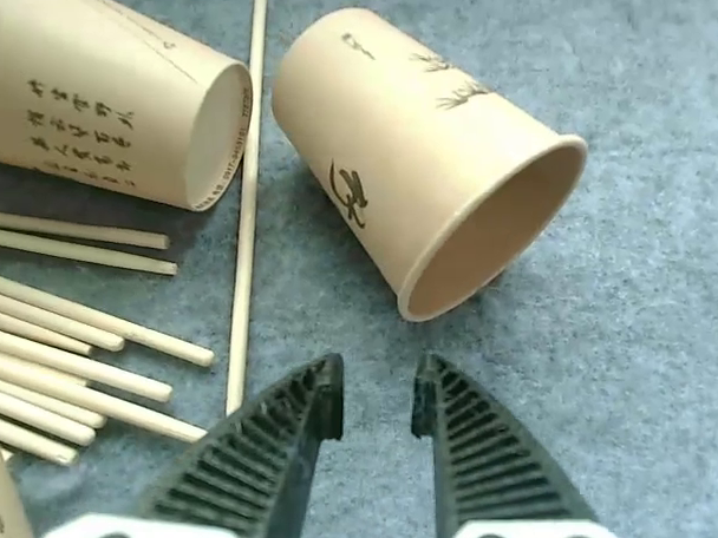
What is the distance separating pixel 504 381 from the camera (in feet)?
0.614

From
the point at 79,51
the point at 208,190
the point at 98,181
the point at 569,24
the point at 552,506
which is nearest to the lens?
the point at 552,506

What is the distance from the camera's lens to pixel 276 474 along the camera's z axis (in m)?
0.090

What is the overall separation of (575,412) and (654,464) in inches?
1.18

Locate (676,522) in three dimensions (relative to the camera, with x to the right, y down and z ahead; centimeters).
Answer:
(10.4, 8.3, 17.1)

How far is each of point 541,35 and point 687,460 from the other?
18.7cm

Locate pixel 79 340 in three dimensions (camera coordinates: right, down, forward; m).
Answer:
(-0.096, 0.025, 0.188)

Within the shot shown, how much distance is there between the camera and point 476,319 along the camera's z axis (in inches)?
7.67

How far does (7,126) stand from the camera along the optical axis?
16.7cm

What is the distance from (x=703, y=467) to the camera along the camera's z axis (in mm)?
177

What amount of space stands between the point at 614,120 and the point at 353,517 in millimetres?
191

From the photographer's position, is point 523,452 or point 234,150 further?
point 234,150

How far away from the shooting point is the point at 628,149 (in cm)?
22.2

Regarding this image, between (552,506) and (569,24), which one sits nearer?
(552,506)

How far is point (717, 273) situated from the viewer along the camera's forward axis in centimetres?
20.2

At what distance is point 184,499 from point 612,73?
0.242 meters

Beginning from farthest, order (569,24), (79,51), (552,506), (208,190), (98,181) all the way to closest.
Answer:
(569,24) > (208,190) > (98,181) > (79,51) > (552,506)

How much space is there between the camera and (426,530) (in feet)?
0.556

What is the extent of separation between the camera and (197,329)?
0.193 meters

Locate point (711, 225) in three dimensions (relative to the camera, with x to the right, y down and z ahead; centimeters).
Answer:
(14.1, -1.7, 21.0)

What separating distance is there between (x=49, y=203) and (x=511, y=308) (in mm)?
181

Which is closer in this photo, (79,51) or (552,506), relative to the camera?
(552,506)

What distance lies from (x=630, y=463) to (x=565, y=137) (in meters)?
0.113
